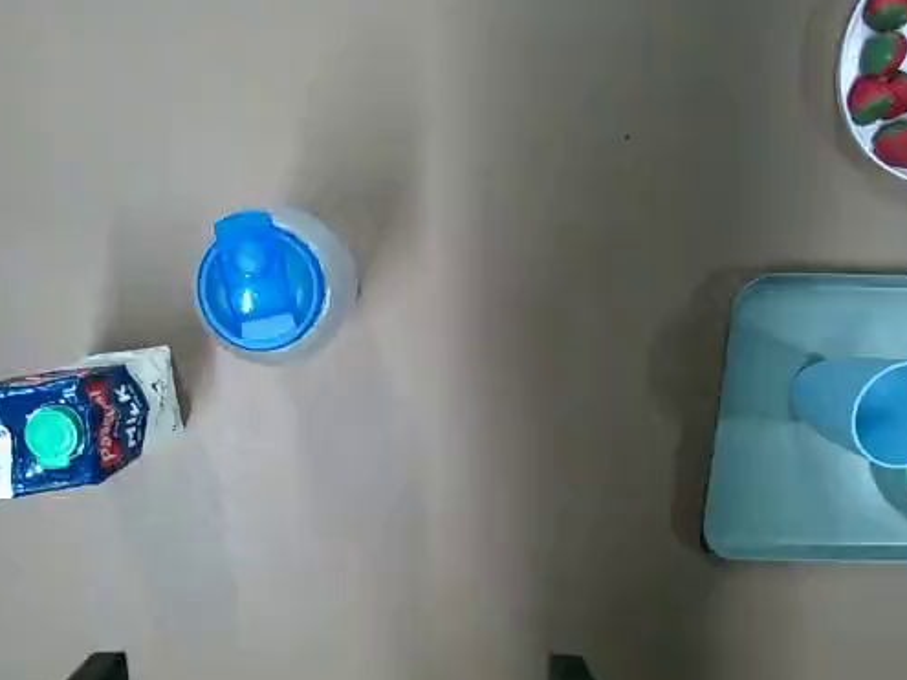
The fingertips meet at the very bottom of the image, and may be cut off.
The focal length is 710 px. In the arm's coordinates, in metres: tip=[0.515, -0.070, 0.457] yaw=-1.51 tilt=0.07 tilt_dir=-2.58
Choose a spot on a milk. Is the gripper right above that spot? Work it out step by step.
Milk: at (66, 433)
Going straight down, the gripper lands at: (360, 392)
Offset right in the picture: about -0.171 m
Offset up in the picture: about 0.003 m
Picture right, in the arm's axes = (cos(yaw), sin(yaw)) = (cos(-1.51), sin(-1.51)) = (0.061, -0.998)
Picture up, in the arm's axes = (-sin(yaw), cos(yaw)) = (0.998, 0.061)
Move = offset right * picture right + offset up * picture up = -0.171 * (0.061, -0.998) + 0.003 * (0.998, 0.061) = (-0.007, 0.171) m
Goal = tip + move = (0.515, -0.070) + (-0.007, 0.171) = (0.508, 0.101) m
Length of the move = sqrt((-0.007)^2 + 0.171^2) = 0.171 m
Lined up (within 0.02 m)? 0.171 >= 0.02, so no
